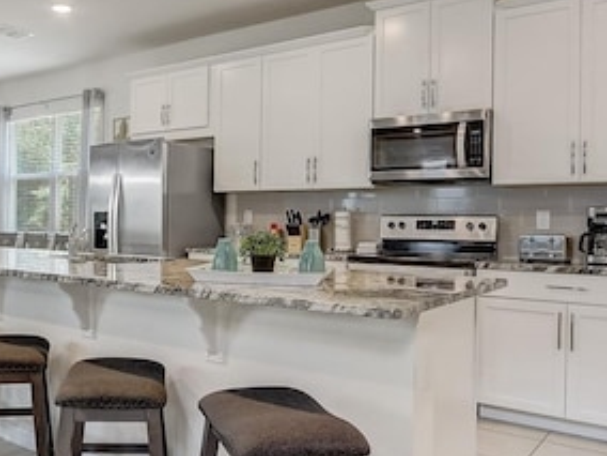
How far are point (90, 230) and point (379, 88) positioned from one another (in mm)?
2606

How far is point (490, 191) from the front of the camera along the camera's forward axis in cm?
430

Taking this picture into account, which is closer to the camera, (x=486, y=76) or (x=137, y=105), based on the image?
(x=486, y=76)

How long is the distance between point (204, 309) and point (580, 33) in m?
2.70

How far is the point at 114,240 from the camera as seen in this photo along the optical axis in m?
4.93

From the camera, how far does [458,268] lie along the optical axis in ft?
12.8

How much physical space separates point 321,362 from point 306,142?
2696mm

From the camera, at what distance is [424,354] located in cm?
202

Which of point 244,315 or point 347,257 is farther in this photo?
point 347,257

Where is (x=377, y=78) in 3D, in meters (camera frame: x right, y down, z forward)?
(0.44, -0.97, 4.29)

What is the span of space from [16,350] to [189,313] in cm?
66

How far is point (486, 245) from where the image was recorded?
4.22 m

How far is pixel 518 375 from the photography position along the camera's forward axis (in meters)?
3.80

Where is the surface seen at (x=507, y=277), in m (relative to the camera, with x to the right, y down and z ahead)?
(1.08, 0.27, 3.83)

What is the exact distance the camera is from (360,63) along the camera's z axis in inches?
173

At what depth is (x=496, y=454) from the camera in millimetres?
3352

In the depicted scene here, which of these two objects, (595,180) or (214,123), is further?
(214,123)

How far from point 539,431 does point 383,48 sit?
242cm

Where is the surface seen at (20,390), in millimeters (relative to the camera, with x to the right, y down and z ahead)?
(-1412, 816, 2974)

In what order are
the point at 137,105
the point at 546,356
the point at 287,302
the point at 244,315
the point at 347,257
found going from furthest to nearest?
the point at 137,105, the point at 347,257, the point at 546,356, the point at 244,315, the point at 287,302

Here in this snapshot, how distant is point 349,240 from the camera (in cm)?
468

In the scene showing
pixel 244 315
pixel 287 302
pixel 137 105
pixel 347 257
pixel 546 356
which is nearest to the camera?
pixel 287 302

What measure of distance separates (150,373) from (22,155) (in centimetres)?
558
